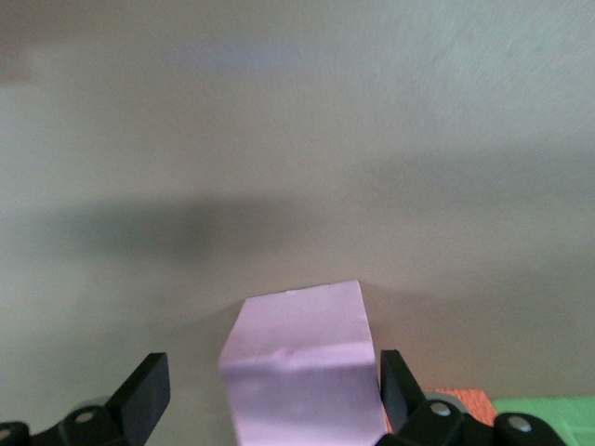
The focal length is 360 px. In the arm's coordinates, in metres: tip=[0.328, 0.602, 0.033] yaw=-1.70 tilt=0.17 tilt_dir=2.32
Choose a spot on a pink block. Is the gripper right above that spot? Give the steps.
Pink block: at (301, 372)
Spot straight below the gripper: (275, 355)
Error right in the picture ≈ 0.014 m
Error up in the picture ≈ 0.009 m (as if seen from straight overhead; perspective puts the point's pixel below the landing spot)
Picture right, in the arm's axes = (cos(yaw), sin(yaw)) = (cos(-1.70), sin(-1.70)) = (-0.129, -0.992)
Picture up, in the arm's axes = (-sin(yaw), cos(yaw)) = (0.992, -0.129)
Move = error right × picture right + error up × picture up = 0.014 × (-0.129, -0.992) + 0.009 × (0.992, -0.129) = (0.007, -0.015) m
Target = tip + move = (0.328, 0.602) + (0.007, -0.015) = (0.335, 0.587) m
Length of the move = √(0.007² + (-0.015)²) = 0.017 m
Lined up (within 0.02 m)? 0.017 < 0.02, so yes
